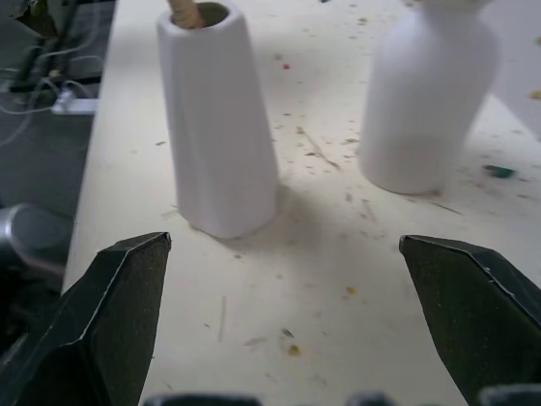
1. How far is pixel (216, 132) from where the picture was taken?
195 millimeters
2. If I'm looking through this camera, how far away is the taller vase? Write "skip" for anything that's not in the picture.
191 millimeters
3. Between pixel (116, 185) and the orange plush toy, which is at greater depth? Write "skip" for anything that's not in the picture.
skip
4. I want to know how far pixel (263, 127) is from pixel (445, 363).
159 millimeters
